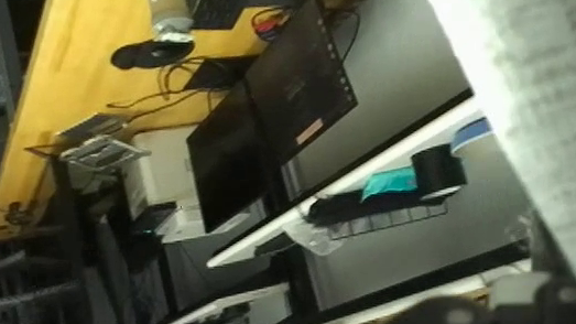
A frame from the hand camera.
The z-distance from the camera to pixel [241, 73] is 2.73 meters.
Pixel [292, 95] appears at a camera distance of 2.21 meters.
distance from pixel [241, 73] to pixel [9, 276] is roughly 1.80 meters
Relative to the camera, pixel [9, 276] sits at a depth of 3.92 meters.
